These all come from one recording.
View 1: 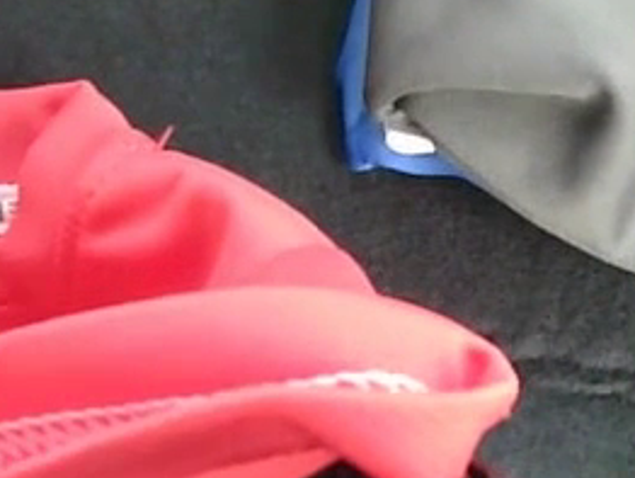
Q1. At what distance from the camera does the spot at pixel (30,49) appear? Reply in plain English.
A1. Looks like 0.272 m.

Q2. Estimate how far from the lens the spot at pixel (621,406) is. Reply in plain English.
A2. It's 0.258 m away.

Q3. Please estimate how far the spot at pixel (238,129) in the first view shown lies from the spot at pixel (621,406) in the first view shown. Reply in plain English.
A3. Around 0.114 m, point to point.

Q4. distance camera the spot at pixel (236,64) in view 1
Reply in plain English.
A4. The camera is 0.277 m from the spot at pixel (236,64) in view 1.

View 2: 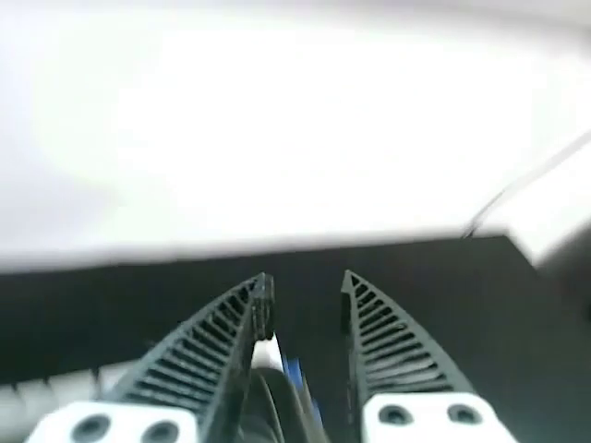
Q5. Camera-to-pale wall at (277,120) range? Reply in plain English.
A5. 0.310 m from the camera.

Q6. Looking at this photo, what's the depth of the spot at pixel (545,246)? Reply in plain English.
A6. It's 0.569 m away.

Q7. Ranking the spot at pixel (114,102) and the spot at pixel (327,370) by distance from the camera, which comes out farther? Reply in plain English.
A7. The spot at pixel (327,370) is deeper.

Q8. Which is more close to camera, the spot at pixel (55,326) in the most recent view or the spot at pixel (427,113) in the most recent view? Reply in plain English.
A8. The spot at pixel (55,326) in the most recent view is in front.

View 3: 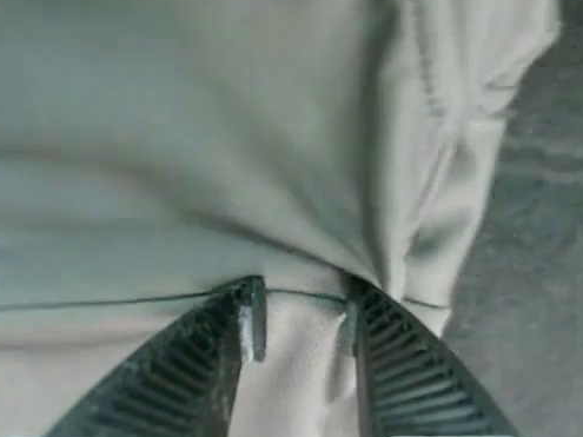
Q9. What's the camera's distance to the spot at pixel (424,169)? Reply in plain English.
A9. 0.128 m from the camera.

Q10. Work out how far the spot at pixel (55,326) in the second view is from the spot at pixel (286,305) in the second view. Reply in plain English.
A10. Best guess: 0.169 m.

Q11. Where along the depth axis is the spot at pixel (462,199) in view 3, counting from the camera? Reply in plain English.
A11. About 0.130 m.

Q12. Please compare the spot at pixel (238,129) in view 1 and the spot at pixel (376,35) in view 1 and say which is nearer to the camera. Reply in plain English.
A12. The nearer one is the spot at pixel (376,35) in view 1.

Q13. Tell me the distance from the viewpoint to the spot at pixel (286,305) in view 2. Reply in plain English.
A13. Roughly 0.348 m.

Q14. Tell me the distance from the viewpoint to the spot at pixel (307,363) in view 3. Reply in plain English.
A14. I'd say 0.140 m.

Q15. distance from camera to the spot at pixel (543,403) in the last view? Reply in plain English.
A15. I'd say 0.150 m.

